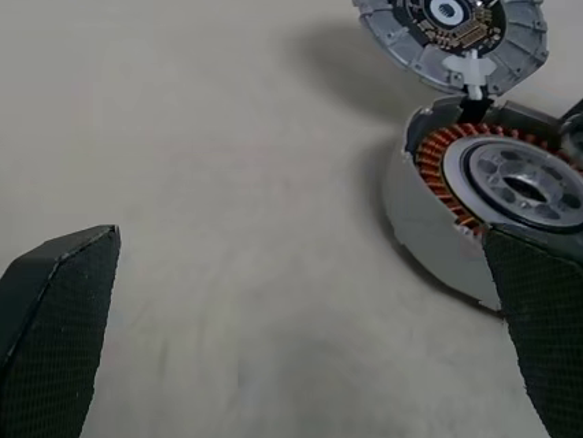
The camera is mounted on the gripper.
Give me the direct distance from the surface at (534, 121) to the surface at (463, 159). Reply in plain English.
Measured point to point, the surface at (534, 121) and the surface at (463, 159) are 4.3 cm apart.
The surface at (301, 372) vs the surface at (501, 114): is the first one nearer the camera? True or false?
true
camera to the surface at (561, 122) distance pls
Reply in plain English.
Judging by eye, the surface at (561, 122) is 20.9 cm from the camera.
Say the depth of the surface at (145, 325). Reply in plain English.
Looking through the camera, the surface at (145, 325) is about 14.7 cm away.
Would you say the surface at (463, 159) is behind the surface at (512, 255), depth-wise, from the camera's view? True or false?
true
